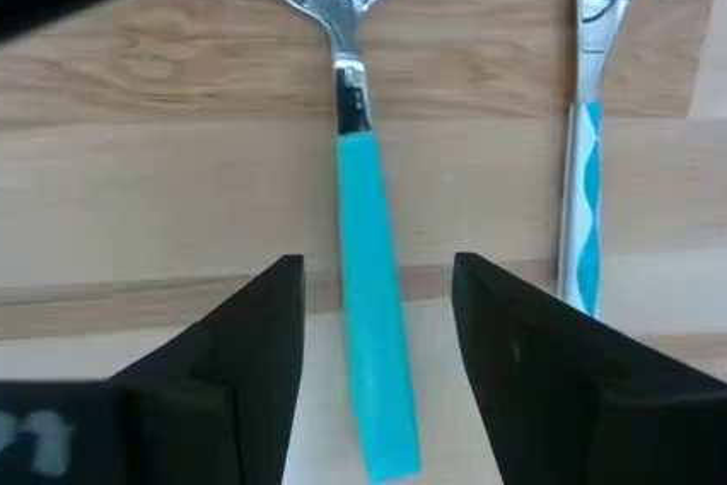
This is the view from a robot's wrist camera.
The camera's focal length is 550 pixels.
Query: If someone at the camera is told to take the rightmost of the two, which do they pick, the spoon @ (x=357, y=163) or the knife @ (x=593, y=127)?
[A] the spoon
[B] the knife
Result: [B] the knife
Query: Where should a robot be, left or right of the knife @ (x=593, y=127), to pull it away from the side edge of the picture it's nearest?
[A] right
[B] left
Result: [B] left
